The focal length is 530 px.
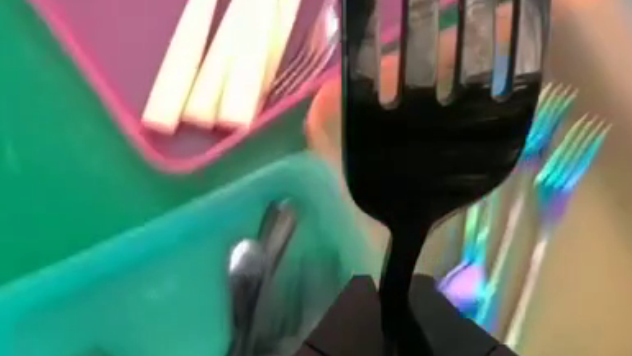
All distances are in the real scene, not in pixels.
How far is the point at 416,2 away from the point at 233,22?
243mm

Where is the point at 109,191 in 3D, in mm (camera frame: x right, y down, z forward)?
(-110, 7, 289)

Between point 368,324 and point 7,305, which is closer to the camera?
point 368,324

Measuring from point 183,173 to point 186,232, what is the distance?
0.107 feet

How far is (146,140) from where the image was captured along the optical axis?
0.30 metres

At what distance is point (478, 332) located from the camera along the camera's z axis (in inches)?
3.01

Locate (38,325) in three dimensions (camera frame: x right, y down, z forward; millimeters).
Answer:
(-141, 75, 272)

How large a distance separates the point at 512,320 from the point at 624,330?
0.278ft

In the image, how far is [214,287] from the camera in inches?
11.41

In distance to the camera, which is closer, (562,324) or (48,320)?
(48,320)

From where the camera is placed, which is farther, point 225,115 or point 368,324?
point 225,115

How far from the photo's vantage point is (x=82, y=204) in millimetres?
286

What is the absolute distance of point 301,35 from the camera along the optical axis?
31.3 centimetres

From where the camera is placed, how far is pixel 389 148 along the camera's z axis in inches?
3.19

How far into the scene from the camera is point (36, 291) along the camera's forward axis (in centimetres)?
27.4

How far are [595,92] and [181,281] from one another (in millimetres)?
268

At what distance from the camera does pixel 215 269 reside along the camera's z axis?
292 mm

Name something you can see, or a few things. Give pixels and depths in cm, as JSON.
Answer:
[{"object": "black fork", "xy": [435, 59], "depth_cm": 7.6}]
